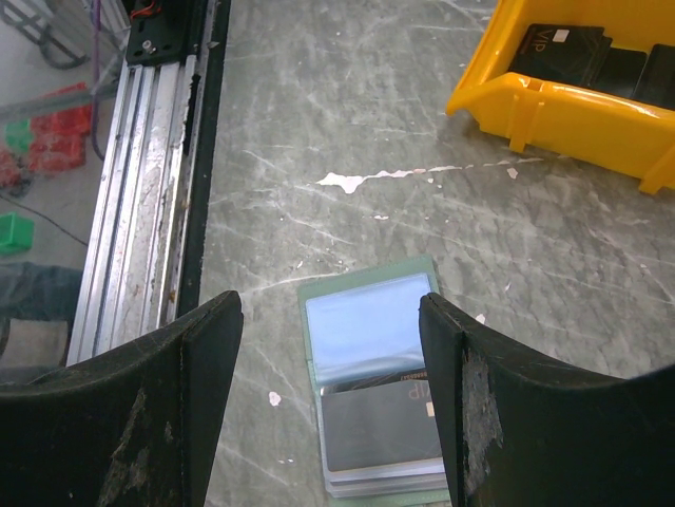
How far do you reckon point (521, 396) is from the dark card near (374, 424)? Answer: Approximately 0.221 m.
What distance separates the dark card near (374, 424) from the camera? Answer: The depth is 0.267 m.
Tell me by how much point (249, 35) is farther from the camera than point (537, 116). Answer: That's about 0.155 m.
